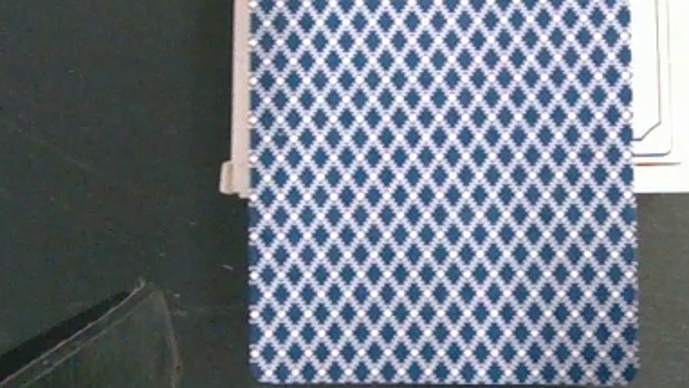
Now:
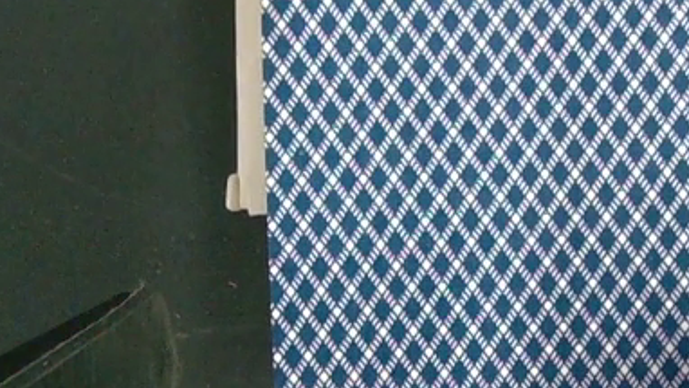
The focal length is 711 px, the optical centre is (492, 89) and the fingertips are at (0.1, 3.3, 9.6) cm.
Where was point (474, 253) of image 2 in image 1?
[429, 225]
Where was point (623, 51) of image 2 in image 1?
[561, 48]
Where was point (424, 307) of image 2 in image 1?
[384, 273]
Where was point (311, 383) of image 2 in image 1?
[283, 338]
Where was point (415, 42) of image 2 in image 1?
[381, 39]
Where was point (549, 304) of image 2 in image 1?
[494, 272]
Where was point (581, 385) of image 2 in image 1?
[523, 346]
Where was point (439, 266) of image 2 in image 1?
[398, 236]
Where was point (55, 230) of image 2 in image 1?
[72, 214]
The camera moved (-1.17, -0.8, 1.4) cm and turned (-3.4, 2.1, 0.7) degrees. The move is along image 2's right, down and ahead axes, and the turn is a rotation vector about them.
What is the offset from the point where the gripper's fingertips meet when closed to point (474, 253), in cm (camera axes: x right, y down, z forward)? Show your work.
Match in image 1: (429, 225)
Lens distortion: small
Without the rotation = (429, 225) rotated by (3.4, -2.1, -0.7) degrees = (405, 183)
Parallax in y = 183 - 253 = -70 px
Pixels from centre = 183 - 89 = 94 px
Depth = (focal length * move down - pixels from centre * move ahead) / parallax = (711 * (-0.8) - 94 * 1.4) / (-70) = (-568.8 - 131.6) / (-70) = -700.4 / (-70) = 10.0 cm
Right of the camera = (x - centre x) * depth / focal length = (474 - 492) * 10.0 / 711 = -0.3 cm
Down from the camera = (y - centre y) * depth / focal length = (253 - 89) * 10.0 / 711 = 2.3 cm
From the fingertips = (right, down, depth) - fingertips = (-0.3, 2.3, 10.0) - (0.1, 3.3, 9.6) = (-0.4, -1.0, 0.4) cm
If I closed now, would that point be between the fingertips? maybe
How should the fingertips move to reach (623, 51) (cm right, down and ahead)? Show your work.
Match in image 1: (561, 48)
Lens distortion: small
Without the rotation = (561, 48) rotated by (3.4, -2.1, -0.7) degrees = (534, 5)
Parallax in x = 534 - 623 = -89 px
Pixels from centre = 534 - 492 = 42 px
Depth = (focal length * move right - pixels from centre * move ahead) / parallax = (711 * (-1.17) - 42 * 1.4) / (-89) = (-831.87 - 58.8) / (-89) = -890.67 / (-89) = 10.0 cm
Right of the camera = (x - centre x) * depth / focal length = (623 - 492) * 10.0 / 711 = 1.8 cm
Down from the camera = (y - centre y) * depth / focal length = (51 - 89) * 10.0 / 711 = -0.5 cm
From the fingertips = (right, down, depth) - fingertips = (1.8, -0.5, 10.0) - (0.1, 3.3, 9.6) = (1.7, -3.8, 0.4) cm
If I closed now, would that point be between the fingertips? no
